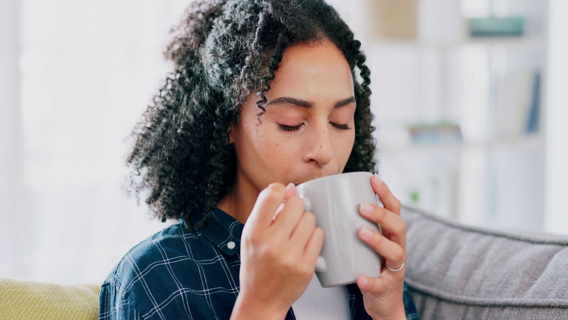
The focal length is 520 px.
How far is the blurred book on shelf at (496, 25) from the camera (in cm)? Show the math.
Endpoints: (468, 27), (524, 26)
True size ~ 29.1 cm
Size in pixels = sqrt((524 - 468)**2 + (27 - 26)**2) = 56 px
Distance from the camera = focal length * true size / size in pixels = 520 * 29.1 / 56 = 270.2 cm
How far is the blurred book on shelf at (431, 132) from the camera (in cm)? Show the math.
Endpoints: (409, 132), (460, 130)
True size ~ 26.3 cm
Size in pixels = sqrt((460 - 409)**2 + (132 - 130)**2) = 51 px
Distance from the camera = focal length * true size / size in pixels = 520 * 26.3 / 51 = 268.2 cm
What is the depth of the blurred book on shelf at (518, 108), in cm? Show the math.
Endpoints: (518, 71), (518, 136)
True size ~ 34.3 cm
Size in pixels = 136 - 71 = 65 px
Distance from the camera = focal length * true size / size in pixels = 520 * 34.3 / 65 = 274.4 cm
